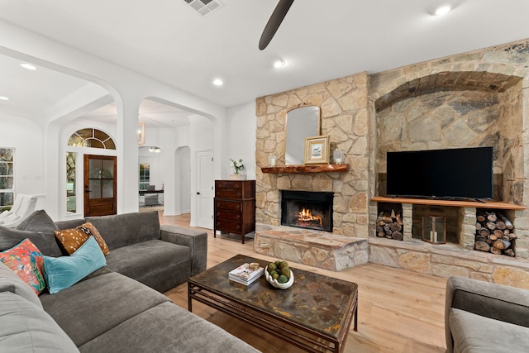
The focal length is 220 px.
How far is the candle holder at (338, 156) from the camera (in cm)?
334.4
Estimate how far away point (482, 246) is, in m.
2.718
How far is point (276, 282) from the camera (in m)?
1.662
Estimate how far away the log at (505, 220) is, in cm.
265.1
